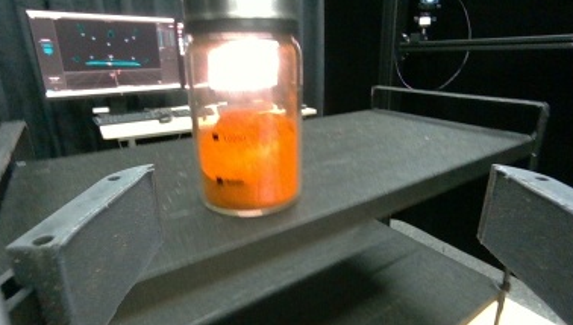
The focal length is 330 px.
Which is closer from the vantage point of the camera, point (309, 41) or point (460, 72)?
point (460, 72)

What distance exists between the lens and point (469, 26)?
1211 millimetres

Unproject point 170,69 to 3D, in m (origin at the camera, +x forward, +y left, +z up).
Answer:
(1.626, 0.576, 0.463)

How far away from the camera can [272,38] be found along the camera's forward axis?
132 mm

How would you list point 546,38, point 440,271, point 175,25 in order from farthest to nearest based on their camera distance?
point 175,25, point 546,38, point 440,271

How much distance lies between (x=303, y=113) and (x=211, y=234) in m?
1.52

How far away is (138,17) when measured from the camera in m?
1.49

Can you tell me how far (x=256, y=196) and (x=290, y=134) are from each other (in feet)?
0.10

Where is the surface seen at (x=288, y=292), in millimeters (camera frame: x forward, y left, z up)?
(315, -2, -123)

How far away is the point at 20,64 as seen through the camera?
1.48m

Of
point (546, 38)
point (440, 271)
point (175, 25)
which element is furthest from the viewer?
point (175, 25)

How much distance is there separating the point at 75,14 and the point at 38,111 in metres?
0.53

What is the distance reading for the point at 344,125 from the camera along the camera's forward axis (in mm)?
340

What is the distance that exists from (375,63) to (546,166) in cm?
80.8

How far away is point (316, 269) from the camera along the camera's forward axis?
346mm

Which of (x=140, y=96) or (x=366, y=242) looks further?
(x=140, y=96)

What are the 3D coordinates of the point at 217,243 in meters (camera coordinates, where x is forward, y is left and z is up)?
(0.127, 0.027, -0.031)

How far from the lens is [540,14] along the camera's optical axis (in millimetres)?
1022

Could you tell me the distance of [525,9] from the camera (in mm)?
1054

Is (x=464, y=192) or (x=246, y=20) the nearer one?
(x=246, y=20)

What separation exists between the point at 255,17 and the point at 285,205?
83 millimetres

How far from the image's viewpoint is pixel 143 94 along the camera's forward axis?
1.66 metres

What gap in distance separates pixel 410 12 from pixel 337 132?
1267 millimetres
